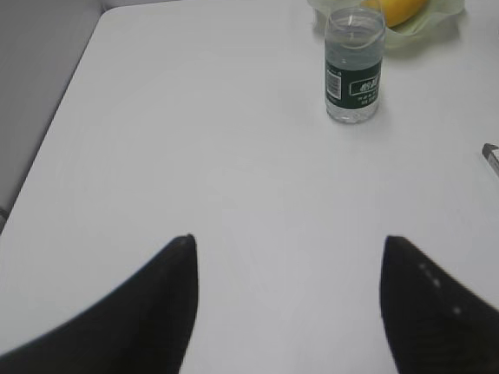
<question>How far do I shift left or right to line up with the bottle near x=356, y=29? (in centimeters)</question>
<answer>Right by 6.8 cm</answer>
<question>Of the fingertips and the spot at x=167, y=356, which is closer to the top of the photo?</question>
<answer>The fingertips</answer>
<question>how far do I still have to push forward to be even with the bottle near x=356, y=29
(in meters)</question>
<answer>Roughly 0.313 m</answer>
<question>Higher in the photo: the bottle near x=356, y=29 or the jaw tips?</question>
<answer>The bottle near x=356, y=29</answer>
